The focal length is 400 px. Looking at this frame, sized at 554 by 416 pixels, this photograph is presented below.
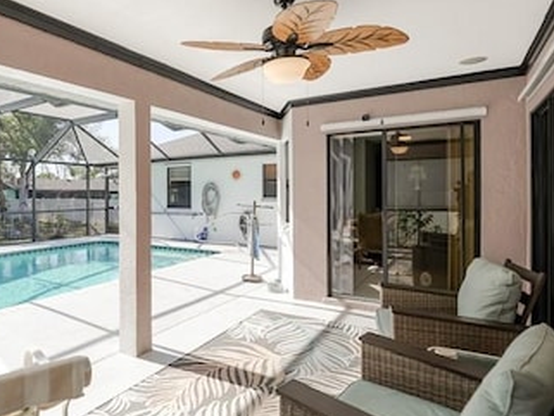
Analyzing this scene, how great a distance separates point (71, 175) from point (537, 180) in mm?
10243

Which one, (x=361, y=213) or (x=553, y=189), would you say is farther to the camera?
(x=361, y=213)

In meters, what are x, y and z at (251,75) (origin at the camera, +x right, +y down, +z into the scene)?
(-0.31, -1.33, 4.03)

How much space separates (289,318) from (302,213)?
55.7 inches

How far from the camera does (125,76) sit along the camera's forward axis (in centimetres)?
305

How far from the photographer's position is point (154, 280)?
19.7 ft

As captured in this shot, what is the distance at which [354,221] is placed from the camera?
5.58m

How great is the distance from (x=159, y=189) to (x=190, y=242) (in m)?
2.02

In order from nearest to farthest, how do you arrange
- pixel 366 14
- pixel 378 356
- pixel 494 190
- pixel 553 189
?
1. pixel 378 356
2. pixel 366 14
3. pixel 553 189
4. pixel 494 190

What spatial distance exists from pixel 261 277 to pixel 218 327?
2532 mm

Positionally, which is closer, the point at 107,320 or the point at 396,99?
the point at 107,320

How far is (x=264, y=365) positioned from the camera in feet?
11.1

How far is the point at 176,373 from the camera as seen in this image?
10.00 ft

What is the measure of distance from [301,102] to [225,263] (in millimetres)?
3688

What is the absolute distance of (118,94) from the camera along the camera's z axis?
9.81 ft

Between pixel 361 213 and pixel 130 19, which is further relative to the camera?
pixel 361 213

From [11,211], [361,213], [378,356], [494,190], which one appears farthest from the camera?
[11,211]

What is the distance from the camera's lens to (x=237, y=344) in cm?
375

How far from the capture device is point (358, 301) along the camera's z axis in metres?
5.33

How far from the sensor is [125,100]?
312cm

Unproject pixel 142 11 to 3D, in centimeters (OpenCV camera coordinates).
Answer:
(-87, -127, 239)

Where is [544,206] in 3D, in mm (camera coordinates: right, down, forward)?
(2063, -37, 4023)

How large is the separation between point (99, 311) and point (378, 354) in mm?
3223
